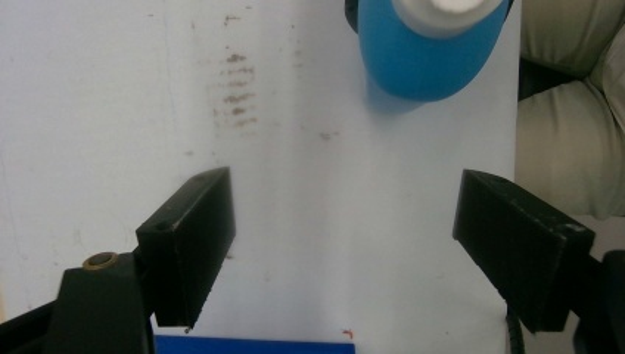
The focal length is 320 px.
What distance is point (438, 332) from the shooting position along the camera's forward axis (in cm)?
30.2

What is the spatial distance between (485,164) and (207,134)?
0.814 ft

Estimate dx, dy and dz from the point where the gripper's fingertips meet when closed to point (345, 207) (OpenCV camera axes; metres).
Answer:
(0.020, 0.020, 0.177)

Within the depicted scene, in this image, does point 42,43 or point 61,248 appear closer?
point 42,43

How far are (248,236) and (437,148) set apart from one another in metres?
0.188

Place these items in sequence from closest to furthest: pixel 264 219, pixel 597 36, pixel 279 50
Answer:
pixel 279 50
pixel 264 219
pixel 597 36

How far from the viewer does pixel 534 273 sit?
0.071 m

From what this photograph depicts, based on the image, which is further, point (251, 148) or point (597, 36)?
point (597, 36)

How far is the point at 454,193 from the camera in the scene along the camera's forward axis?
0.926 feet

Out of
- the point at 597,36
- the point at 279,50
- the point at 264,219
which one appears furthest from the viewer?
the point at 597,36

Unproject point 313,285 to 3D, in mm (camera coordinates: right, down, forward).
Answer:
(0, 102, 303)

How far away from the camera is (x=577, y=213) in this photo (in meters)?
0.419

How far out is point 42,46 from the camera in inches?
11.44

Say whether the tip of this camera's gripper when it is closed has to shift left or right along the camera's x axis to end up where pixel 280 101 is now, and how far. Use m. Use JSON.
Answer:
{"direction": "left", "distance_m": 0.038}

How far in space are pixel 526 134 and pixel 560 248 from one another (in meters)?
0.411

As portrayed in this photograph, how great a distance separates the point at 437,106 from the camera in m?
0.273

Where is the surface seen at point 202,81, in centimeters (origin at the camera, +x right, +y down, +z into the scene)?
(-9.8, -8.5, 28.4)

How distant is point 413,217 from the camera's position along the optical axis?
288 millimetres

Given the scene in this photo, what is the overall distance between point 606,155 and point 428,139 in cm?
26.6

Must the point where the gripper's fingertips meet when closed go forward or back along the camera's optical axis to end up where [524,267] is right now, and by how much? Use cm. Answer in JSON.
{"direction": "back", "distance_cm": 4.0}

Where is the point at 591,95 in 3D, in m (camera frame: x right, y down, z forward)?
(0.357, -0.105, 0.406)

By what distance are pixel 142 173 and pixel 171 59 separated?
108 mm

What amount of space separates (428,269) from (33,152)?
39.1 centimetres

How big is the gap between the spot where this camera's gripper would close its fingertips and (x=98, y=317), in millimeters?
77

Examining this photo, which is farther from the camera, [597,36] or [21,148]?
[597,36]

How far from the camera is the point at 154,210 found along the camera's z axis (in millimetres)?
304

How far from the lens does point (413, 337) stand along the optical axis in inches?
11.97
